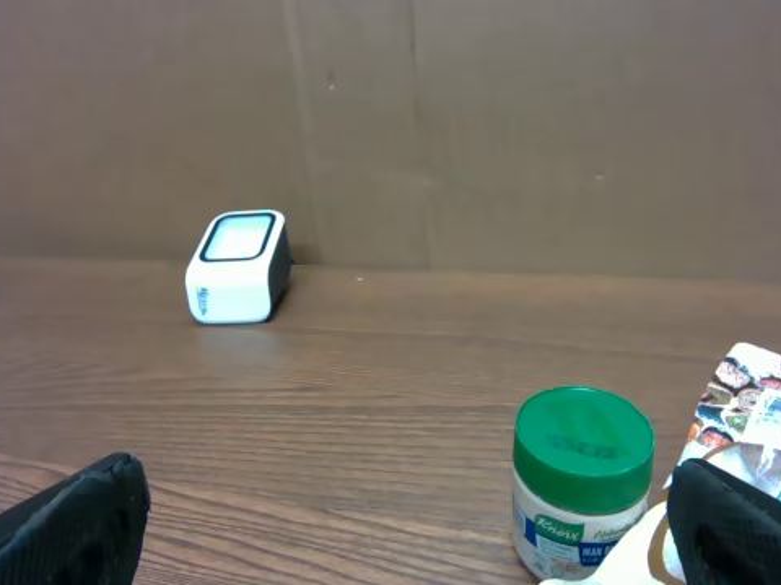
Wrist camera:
For alignment with the jar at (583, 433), what lateral step should the arm take? [centimetres] Round it. Return JSON. Count left as positive.

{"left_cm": -8}

I want to know how far the jar is from the camera. [centimetres] Round it. Return JSON.

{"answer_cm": 25}

